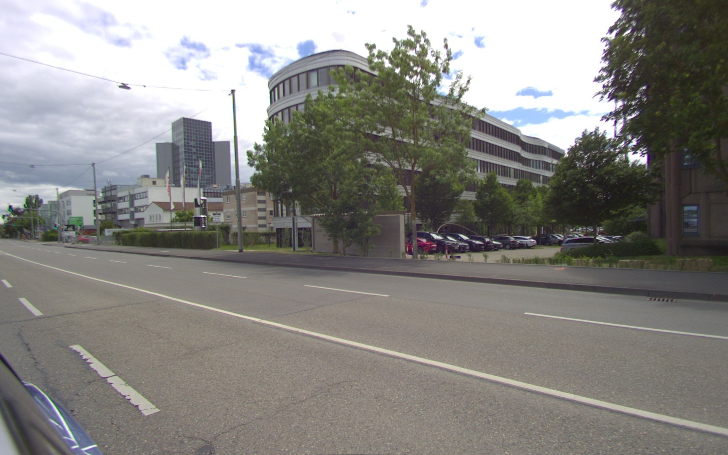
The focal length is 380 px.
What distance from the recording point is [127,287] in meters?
10.7

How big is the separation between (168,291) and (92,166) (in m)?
48.0

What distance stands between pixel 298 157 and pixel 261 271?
657 cm

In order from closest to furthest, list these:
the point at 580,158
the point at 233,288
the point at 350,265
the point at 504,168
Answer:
the point at 233,288 < the point at 350,265 < the point at 580,158 < the point at 504,168

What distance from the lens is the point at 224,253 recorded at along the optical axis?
2506 cm

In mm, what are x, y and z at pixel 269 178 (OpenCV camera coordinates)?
(-4753, -2494, 20314)

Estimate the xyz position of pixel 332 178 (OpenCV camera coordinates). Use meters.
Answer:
(-1.48, -2.72, 21.94)

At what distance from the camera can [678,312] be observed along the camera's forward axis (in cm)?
655

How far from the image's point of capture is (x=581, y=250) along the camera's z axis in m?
25.6

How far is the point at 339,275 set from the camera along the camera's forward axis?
1332 cm

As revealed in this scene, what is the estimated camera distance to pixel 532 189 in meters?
58.9

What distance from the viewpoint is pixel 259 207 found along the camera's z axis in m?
64.4

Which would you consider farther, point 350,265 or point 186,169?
point 186,169

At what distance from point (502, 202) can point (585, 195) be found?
983 inches

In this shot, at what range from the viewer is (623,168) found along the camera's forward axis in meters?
24.6

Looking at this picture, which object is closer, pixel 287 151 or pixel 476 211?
pixel 287 151

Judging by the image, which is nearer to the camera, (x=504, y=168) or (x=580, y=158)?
(x=580, y=158)

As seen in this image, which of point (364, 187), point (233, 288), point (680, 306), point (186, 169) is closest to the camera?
point (680, 306)

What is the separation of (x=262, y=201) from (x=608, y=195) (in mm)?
51948

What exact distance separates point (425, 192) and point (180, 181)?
2415 cm

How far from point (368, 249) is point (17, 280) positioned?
14102mm

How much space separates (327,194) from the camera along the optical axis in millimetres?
21104

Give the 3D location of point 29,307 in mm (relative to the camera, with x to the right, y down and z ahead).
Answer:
(-7008, 1681, 8056)
